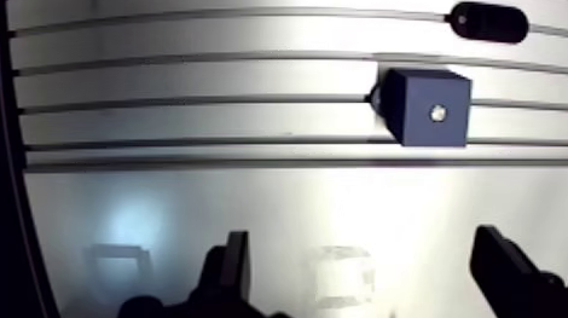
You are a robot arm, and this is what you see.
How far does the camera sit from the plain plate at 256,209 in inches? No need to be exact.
22

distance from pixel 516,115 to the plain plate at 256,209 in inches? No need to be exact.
14

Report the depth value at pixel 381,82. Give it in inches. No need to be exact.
21

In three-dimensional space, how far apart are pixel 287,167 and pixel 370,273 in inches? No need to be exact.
7

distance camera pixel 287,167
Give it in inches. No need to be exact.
22

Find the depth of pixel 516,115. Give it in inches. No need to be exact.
21

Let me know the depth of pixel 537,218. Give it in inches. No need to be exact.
23

